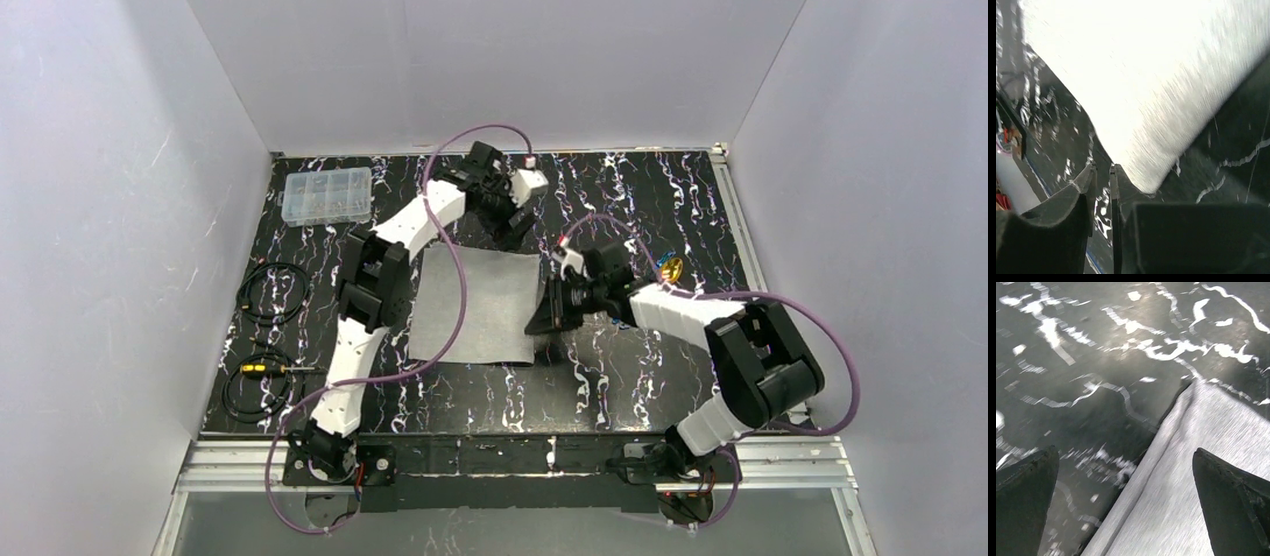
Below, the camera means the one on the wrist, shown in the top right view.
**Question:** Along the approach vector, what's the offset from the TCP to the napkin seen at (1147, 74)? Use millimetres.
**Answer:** 68

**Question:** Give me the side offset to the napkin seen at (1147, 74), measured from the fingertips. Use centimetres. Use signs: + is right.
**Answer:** +3.2

